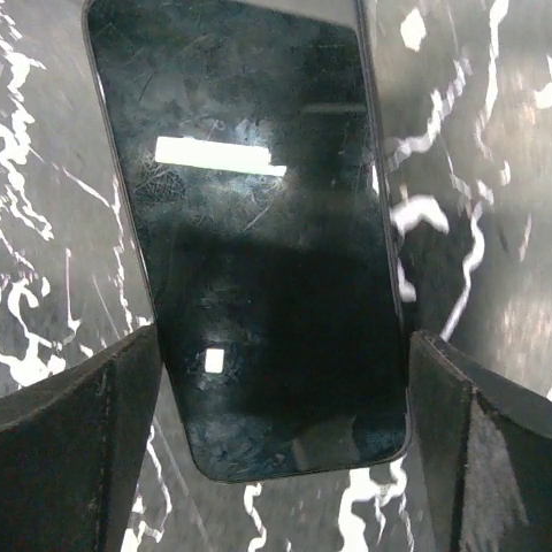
- How far left or right should I steer the arm to line up with the bare black phone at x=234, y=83? Report lengths in meters. A rough figure will do. Answer in JSON. Count right as positive.
- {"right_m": -0.01}
- If the hand keeps moving straight where it points, how far until the fingertips are level with the bare black phone? Report lengths in meters. A rough figure will do. Answer in JSON.
- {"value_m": 0.03}
